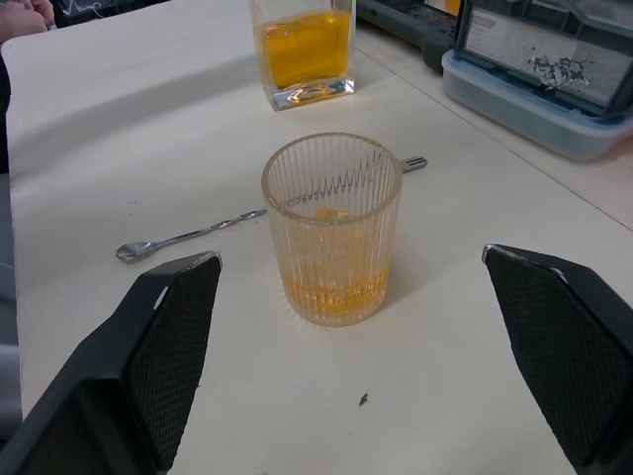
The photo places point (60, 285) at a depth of 259 millimetres.
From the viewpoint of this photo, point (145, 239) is 283 millimetres away.
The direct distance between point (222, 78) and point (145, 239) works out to 240 millimetres.
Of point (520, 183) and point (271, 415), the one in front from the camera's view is point (271, 415).
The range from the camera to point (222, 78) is 439 millimetres.
